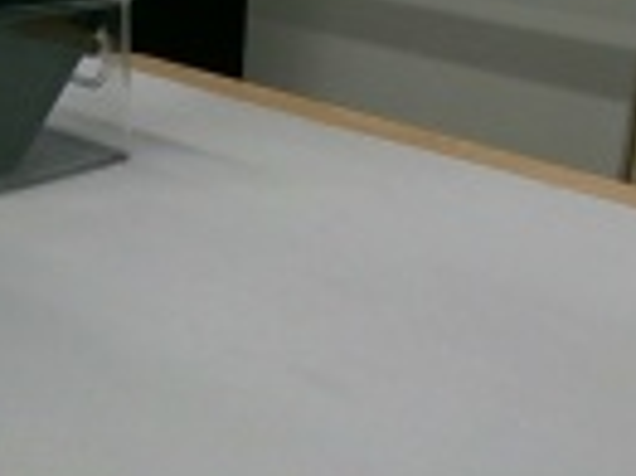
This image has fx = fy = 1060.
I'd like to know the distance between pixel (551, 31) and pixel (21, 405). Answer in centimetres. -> That's roughly 139.2 centimetres.
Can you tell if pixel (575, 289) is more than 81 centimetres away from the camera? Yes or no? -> No
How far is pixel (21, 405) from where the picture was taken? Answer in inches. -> Somewhere near 11.4 inches.
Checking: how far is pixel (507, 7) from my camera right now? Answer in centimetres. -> I'd say 160.2 centimetres.
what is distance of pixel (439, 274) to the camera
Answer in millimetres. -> Pixel (439, 274) sits about 390 millimetres away.
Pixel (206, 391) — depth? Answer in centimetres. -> Roughly 30.2 centimetres.
